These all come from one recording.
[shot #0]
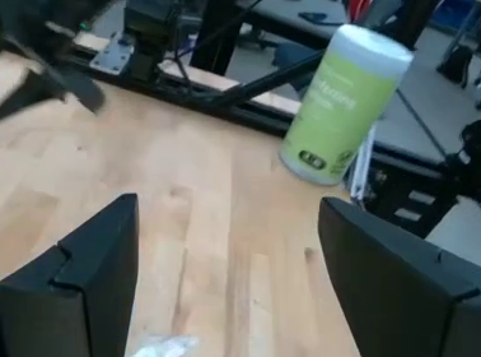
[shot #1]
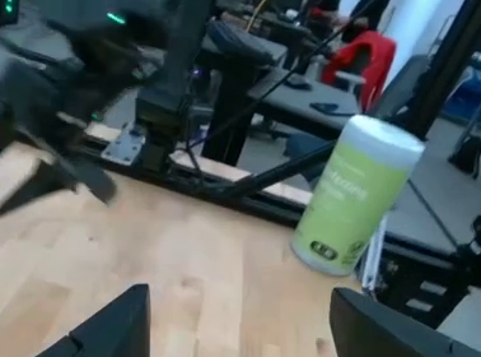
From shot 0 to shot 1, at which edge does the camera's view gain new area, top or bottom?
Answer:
Top
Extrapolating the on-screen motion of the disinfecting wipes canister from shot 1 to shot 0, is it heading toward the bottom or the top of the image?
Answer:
The top
